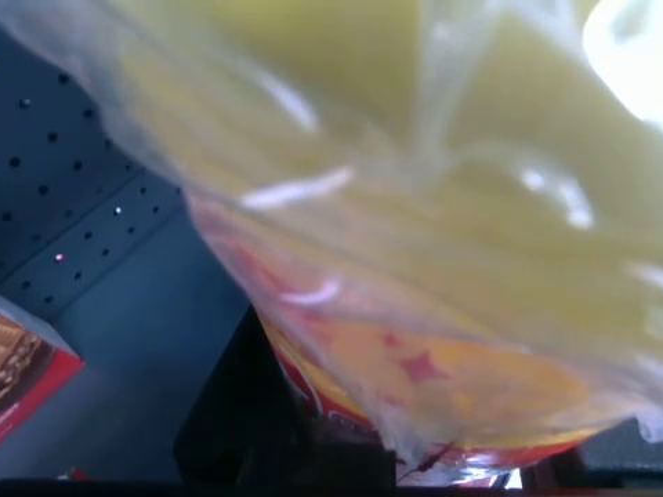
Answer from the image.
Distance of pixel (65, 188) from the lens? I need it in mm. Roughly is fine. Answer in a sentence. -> It's 297mm away.
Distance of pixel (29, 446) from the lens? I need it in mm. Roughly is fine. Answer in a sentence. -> It's 290mm away.
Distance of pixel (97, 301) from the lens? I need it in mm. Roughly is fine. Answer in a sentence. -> It's 343mm away.
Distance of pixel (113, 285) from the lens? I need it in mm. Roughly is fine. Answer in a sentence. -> It's 349mm away.
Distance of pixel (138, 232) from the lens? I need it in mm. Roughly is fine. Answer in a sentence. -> It's 360mm away.
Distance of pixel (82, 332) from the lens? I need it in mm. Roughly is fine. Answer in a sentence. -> It's 330mm away.
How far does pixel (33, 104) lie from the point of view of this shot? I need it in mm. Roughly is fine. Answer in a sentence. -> Pixel (33, 104) sits about 259mm away.
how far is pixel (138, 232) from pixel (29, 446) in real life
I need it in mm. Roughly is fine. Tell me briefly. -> Approximately 158mm.
